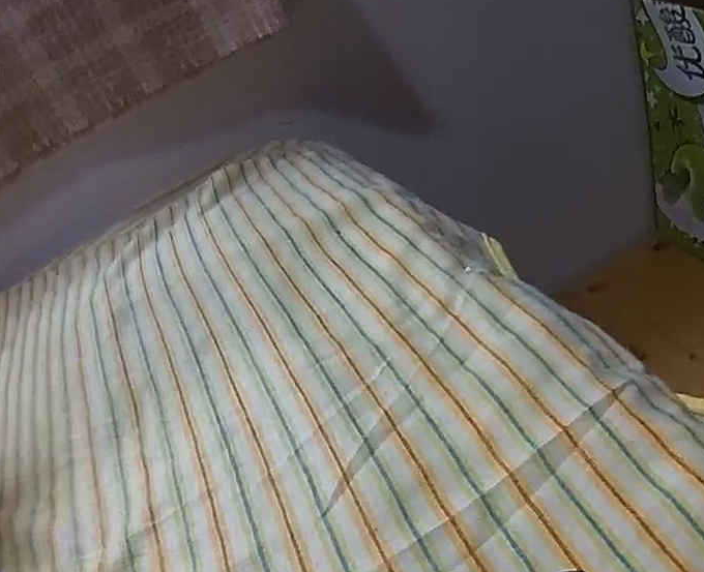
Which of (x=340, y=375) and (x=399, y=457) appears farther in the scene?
(x=340, y=375)

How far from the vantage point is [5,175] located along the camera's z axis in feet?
1.088

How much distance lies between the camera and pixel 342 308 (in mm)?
235

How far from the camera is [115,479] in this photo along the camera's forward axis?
19.3 cm

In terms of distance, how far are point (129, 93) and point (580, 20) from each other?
35.8cm

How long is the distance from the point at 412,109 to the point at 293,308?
25.4 cm

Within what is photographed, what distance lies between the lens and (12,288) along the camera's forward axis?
0.344 meters

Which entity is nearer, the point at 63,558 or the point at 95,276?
the point at 63,558

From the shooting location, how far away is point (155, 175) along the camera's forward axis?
378mm

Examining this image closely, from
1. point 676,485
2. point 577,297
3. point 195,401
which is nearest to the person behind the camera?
point 676,485

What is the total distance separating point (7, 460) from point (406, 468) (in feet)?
0.538

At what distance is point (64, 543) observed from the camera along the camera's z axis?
0.577 ft

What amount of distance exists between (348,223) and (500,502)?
0.157m

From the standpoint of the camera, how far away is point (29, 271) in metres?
0.362

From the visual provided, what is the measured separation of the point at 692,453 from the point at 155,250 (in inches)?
9.97

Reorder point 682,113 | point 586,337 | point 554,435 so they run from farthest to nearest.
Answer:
point 682,113
point 586,337
point 554,435

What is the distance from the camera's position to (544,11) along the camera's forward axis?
456 millimetres

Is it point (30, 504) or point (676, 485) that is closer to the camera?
point (676, 485)

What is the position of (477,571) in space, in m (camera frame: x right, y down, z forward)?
(0.031, 0.065, 0.136)

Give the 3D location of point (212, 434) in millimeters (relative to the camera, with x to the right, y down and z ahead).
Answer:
(-45, 48, 199)

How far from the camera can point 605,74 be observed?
508mm

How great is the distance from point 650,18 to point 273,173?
0.370 metres

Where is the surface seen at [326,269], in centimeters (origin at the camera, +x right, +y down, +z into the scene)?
(-1.0, -0.7, 25.7)
